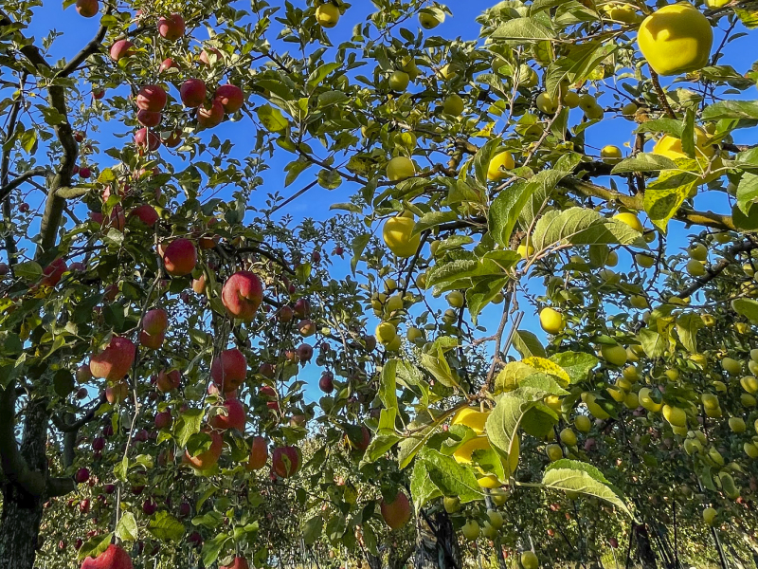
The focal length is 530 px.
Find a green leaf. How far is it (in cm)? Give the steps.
Pixel: (582, 229)
Endpoints: (534, 228), (640, 234)
Apparent span = √((640 - 534)² + (234 - 228)²) = 106 px
Physical span ≈ 9.3 cm
Depth = focal length · physical span / apparent span = 530 · 9.3 / 106 = 46.5 cm
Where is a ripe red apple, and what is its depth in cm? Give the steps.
Pixel: (243, 295)
Endpoints: (241, 320), (244, 270)
Apparent span = √((244 - 241)² + (320 - 270)²) = 50 px
Physical span ≈ 7.7 cm
Depth = focal length · physical span / apparent span = 530 · 7.7 / 50 = 81.6 cm
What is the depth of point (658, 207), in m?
0.455
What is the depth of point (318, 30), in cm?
96.3
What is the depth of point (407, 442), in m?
0.477
